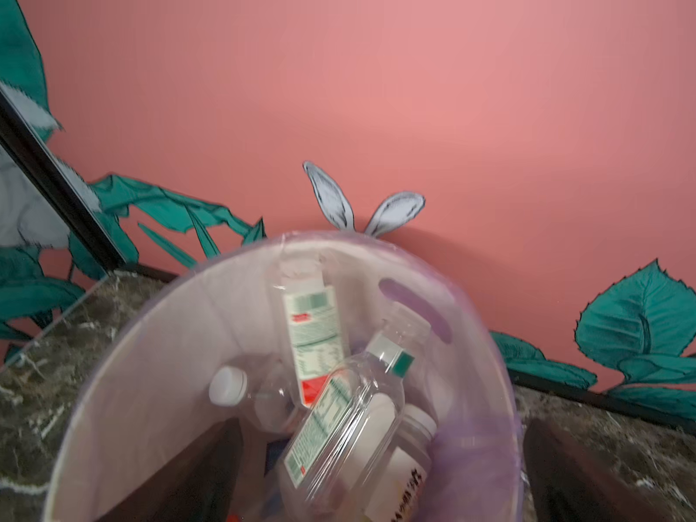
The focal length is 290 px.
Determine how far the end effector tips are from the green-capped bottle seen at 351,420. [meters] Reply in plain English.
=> That's about 0.137 m.
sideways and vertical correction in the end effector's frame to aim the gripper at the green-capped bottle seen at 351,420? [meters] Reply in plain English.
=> You'd move 0.019 m left and 0.105 m down.
